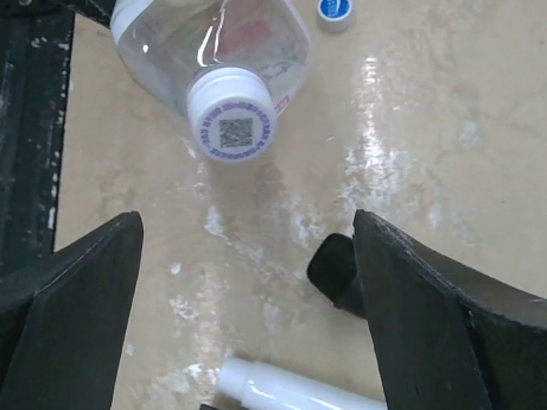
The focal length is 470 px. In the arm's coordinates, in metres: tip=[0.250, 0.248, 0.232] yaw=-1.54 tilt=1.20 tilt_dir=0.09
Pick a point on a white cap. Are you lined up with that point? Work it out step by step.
White cap: pixel (231, 111)
Going straight down, the gripper lands at: (293, 279)
Offset right in the image ≈ -0.004 m
Offset up in the image ≈ 0.036 m
Image right, in the arm's axes = (cos(yaw), sin(yaw)) = (cos(-1.54), sin(-1.54)) = (0.031, -1.000)
Image up, in the arm's axes = (-sin(yaw), cos(yaw)) = (1.000, 0.031)
Move = offset right × image right + offset up × image up = -0.004 × (0.031, -1.000) + 0.036 × (1.000, 0.031) = (0.036, 0.005) m
Target = tip + move = (0.250, 0.248) + (0.036, 0.005) = (0.286, 0.253) m
Length of the move = √(0.036² + 0.005²) = 0.036 m
Lined up (within 0.02 m)? 0.036 ≥ 0.02, so no
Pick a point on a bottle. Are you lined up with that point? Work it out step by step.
Bottle: pixel (210, 35)
Going straight down, the gripper lands at: (293, 279)
Offset right in the image ≈ -0.014 m
Offset up in the image ≈ 0.070 m
Image right, in the arm's axes = (cos(yaw), sin(yaw)) = (cos(-1.54), sin(-1.54)) = (0.031, -1.000)
Image up, in the arm's axes = (-sin(yaw), cos(yaw)) = (1.000, 0.031)
Move = offset right × image right + offset up × image up = -0.014 × (0.031, -1.000) + 0.070 × (1.000, 0.031) = (0.070, 0.016) m
Target = tip + move = (0.250, 0.248) + (0.070, 0.016) = (0.320, 0.264) m
Length of the move = √(0.070² + 0.016²) = 0.072 m
Lined up (within 0.02 m)? 0.072 ≥ 0.02, so no
